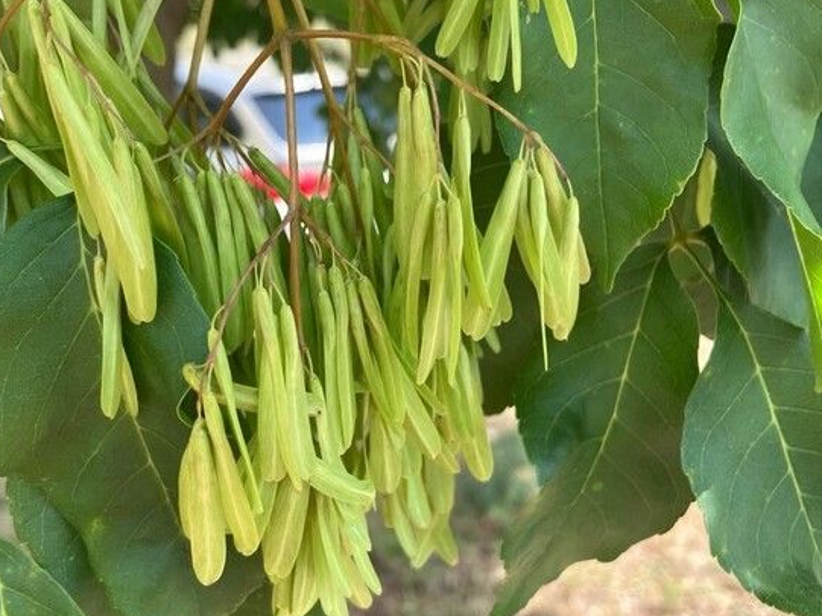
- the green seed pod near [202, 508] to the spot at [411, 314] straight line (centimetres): 6
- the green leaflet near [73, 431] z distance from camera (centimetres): 44
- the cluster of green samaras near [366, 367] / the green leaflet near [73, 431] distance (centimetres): 7
